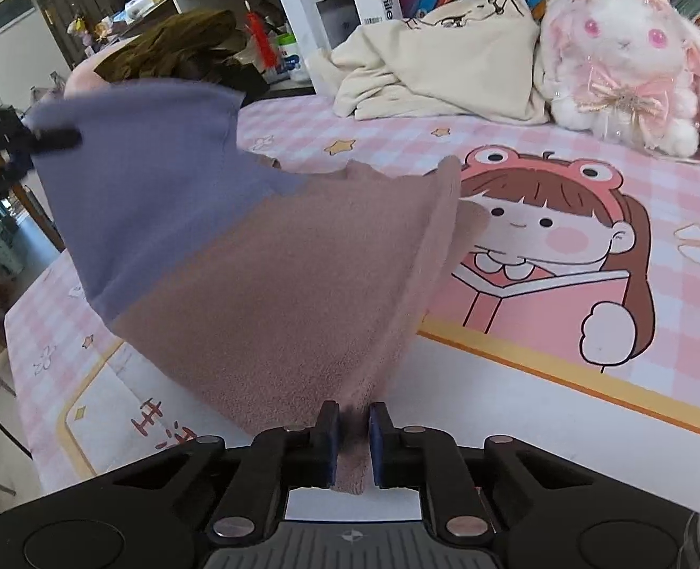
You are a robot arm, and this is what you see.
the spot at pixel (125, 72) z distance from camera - 22.6 in
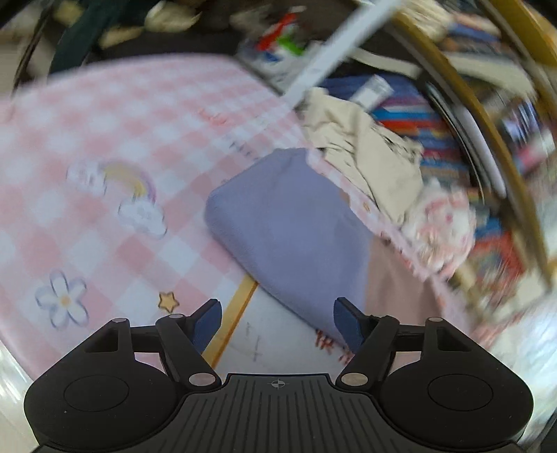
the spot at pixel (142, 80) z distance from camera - 10.1 in
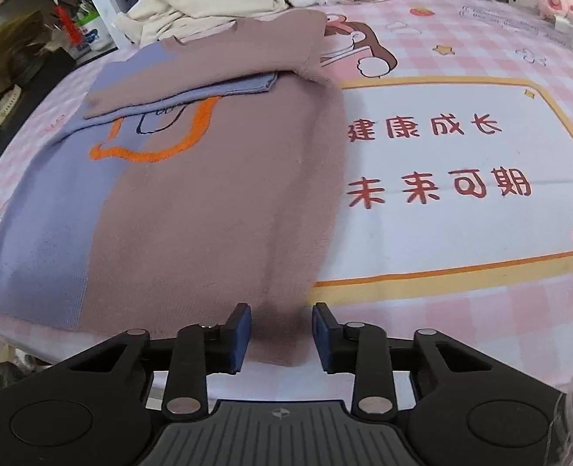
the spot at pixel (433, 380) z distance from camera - 2.6 in
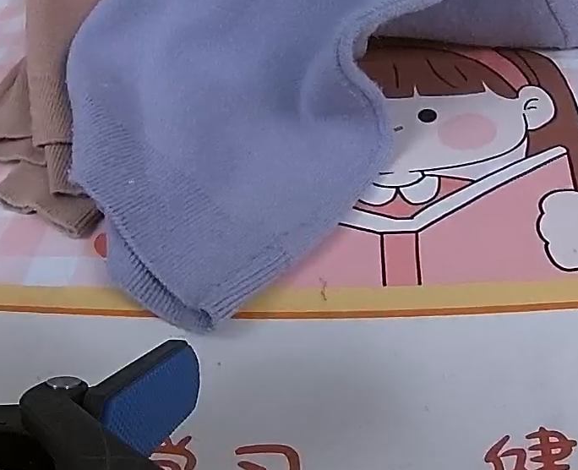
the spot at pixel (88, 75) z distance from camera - 11.3 in
